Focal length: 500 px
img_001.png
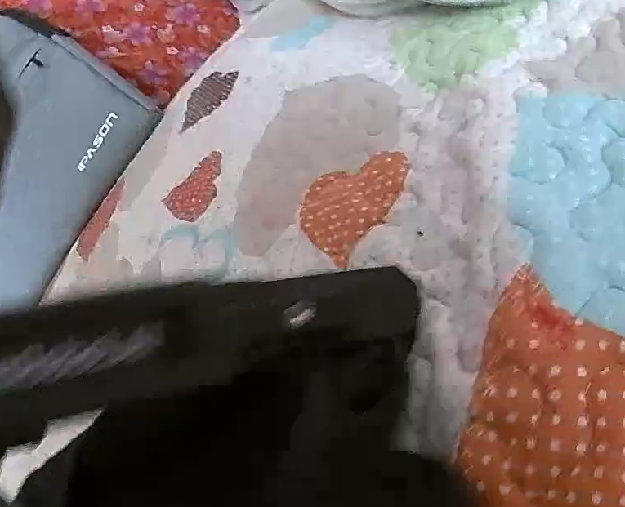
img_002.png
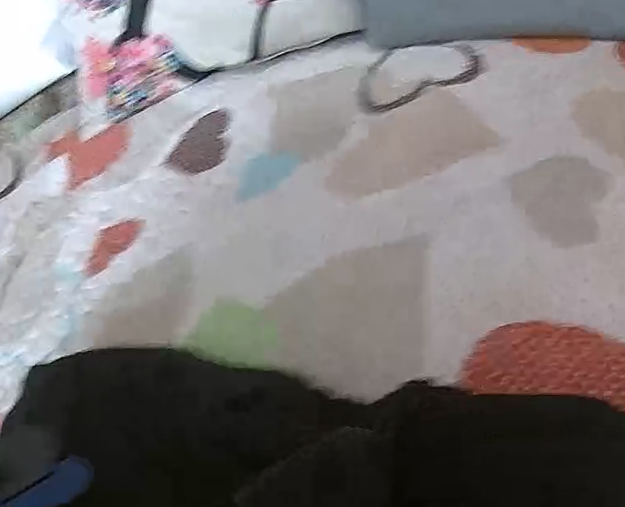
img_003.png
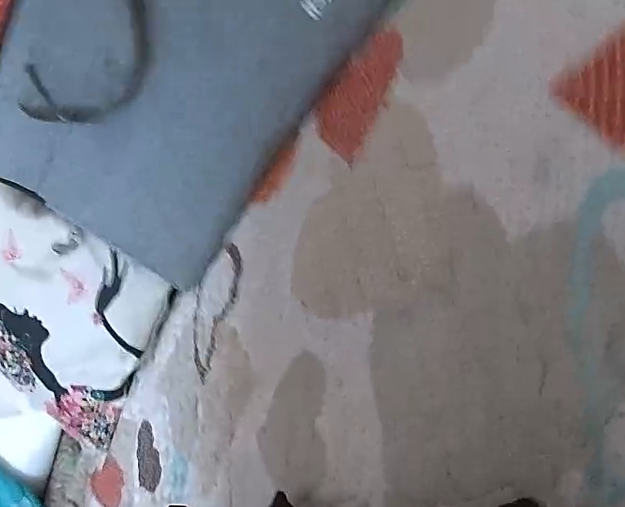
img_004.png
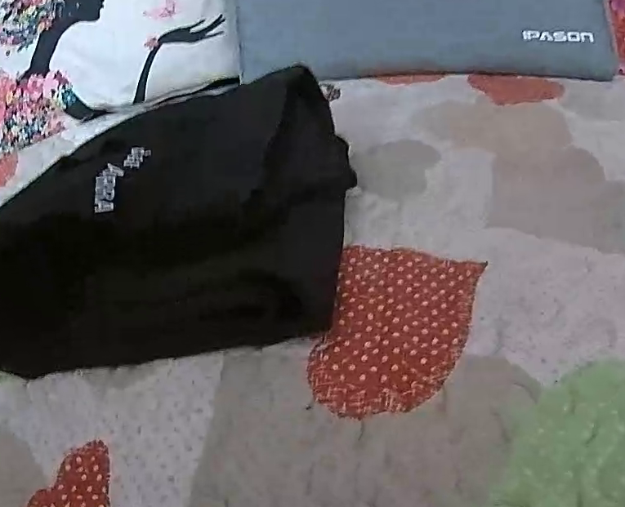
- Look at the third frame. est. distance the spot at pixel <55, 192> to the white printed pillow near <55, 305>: 0.138m
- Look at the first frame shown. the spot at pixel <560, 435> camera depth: 0.089m
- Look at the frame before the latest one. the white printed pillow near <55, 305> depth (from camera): 0.505m
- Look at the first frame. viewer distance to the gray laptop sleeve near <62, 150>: 0.492m
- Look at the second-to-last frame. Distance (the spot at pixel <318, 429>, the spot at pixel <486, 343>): 0.096m
